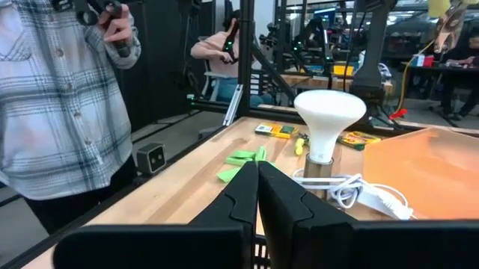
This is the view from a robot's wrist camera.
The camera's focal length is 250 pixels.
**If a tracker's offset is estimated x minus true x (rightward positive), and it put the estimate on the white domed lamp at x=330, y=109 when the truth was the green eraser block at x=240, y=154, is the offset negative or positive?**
positive

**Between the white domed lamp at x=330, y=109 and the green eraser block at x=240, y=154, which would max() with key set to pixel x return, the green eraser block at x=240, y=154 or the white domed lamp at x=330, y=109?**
the white domed lamp

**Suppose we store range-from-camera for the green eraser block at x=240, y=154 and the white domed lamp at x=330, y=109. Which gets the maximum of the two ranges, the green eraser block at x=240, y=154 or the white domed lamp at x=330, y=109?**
the green eraser block

